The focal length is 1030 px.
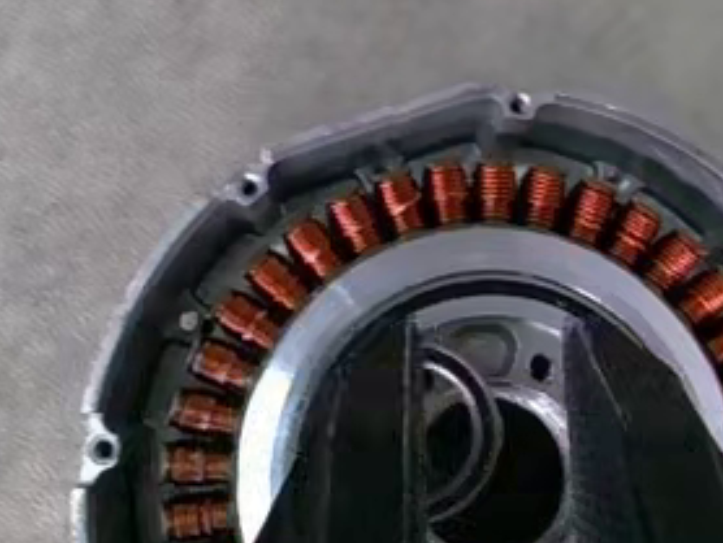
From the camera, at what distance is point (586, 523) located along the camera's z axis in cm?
8.8

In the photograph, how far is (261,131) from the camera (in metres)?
0.15

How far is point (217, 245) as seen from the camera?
127 millimetres

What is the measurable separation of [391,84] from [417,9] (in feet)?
0.04

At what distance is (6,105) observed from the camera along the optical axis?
15.1 cm

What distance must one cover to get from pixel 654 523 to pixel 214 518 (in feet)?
0.21

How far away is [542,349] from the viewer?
0.12m

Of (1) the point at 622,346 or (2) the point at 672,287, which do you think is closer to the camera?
(1) the point at 622,346

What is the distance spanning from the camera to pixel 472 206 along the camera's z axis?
128 mm

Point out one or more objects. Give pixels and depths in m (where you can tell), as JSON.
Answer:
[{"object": "motor housing", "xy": [188, 359], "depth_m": 0.125}, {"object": "small metal ring", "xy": [464, 440]}]

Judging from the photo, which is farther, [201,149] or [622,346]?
[201,149]

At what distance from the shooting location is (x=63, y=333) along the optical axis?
0.482ft

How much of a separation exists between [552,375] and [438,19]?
62 mm

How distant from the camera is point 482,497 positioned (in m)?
0.12

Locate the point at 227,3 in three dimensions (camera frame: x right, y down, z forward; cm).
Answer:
(-2.0, -4.1, 15.4)

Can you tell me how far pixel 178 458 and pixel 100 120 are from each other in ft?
0.18

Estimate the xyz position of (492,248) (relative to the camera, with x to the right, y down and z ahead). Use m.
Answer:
(0.016, -0.003, 0.125)

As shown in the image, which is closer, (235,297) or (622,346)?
(622,346)
